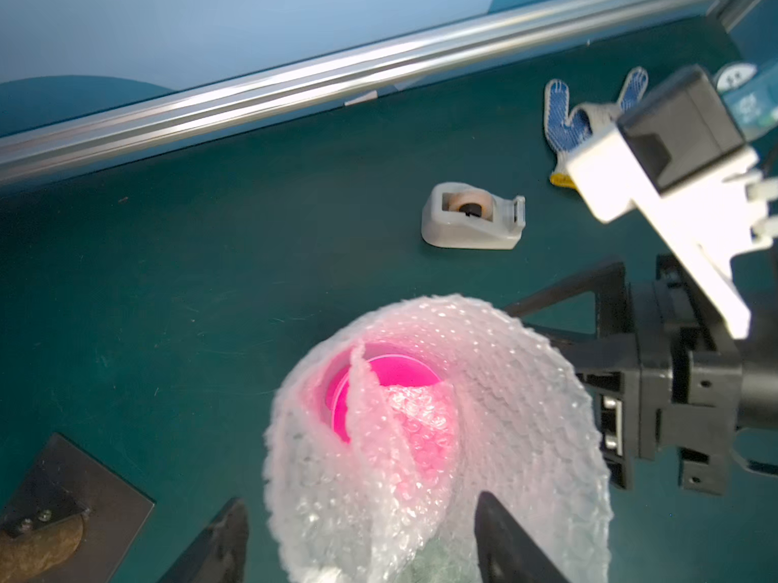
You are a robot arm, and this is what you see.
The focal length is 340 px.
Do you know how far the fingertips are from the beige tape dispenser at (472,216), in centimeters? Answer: ~34.2 cm
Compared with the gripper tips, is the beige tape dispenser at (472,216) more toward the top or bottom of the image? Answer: top
